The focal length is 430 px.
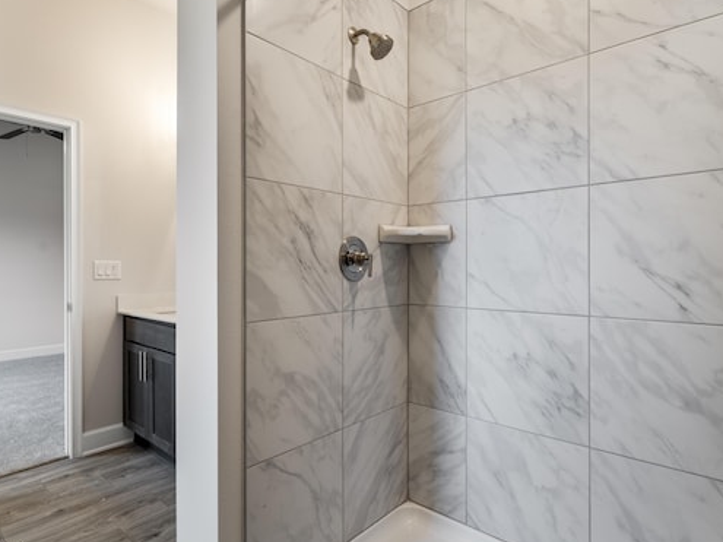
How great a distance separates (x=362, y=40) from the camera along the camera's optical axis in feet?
4.86

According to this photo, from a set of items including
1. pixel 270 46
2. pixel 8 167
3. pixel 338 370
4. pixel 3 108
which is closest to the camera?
pixel 270 46

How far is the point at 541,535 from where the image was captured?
1.43m

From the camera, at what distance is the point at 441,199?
1.64m

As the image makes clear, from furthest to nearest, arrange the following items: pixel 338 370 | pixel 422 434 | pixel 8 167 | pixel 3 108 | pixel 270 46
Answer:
pixel 8 167, pixel 3 108, pixel 422 434, pixel 338 370, pixel 270 46

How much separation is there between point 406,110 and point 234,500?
4.86 feet

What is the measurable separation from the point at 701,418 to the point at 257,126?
4.62ft

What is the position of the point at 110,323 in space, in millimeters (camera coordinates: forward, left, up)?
(2630, 1620, -337)

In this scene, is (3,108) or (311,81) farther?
(3,108)

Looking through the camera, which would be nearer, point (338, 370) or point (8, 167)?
point (338, 370)

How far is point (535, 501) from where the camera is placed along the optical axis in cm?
144

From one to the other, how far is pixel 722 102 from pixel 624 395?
0.81 metres

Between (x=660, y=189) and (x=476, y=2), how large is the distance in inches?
35.1

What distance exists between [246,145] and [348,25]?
632mm

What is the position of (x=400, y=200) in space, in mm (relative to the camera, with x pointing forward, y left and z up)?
(1690, -149, 277)

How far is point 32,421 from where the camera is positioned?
2923 millimetres

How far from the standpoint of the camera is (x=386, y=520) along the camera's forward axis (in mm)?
1613

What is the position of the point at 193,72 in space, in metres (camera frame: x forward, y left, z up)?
(1.14, 0.46, 0.55)

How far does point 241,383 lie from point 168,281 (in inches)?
82.3

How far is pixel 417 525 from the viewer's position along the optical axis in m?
1.65

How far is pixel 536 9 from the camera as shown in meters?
1.41

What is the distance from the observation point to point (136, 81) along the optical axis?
273 centimetres
